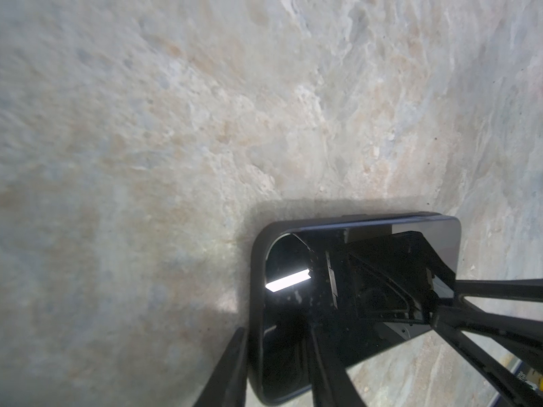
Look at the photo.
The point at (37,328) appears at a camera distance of 67 mm.
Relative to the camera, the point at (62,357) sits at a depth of 69 mm.
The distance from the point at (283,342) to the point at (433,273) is 107 mm.
